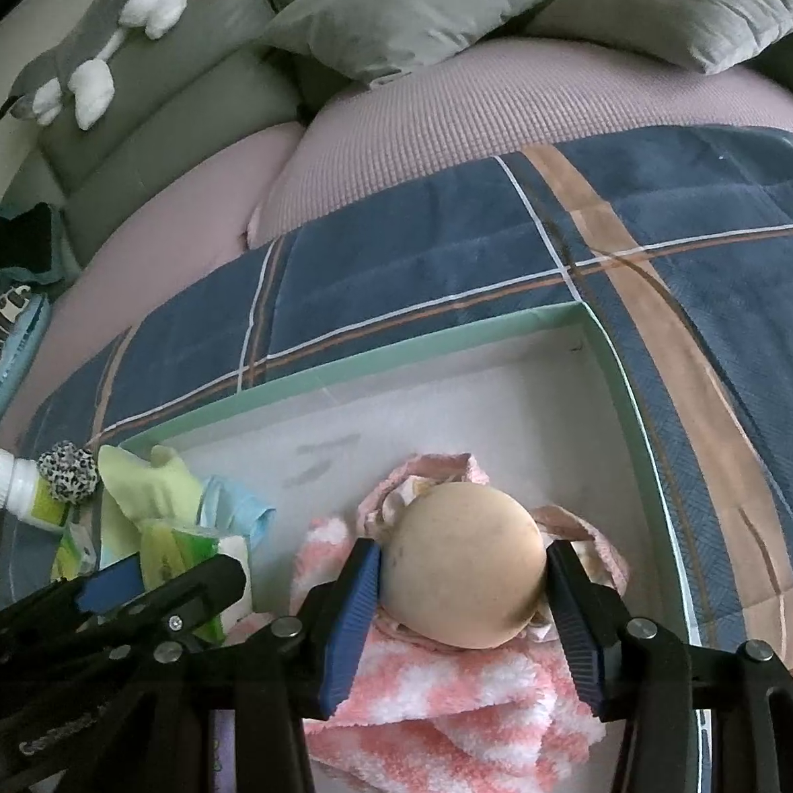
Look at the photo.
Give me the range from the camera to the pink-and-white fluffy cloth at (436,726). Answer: About 10.9 cm
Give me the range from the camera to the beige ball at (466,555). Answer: About 10.8 cm
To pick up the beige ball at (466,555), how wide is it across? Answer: About 4.5 cm
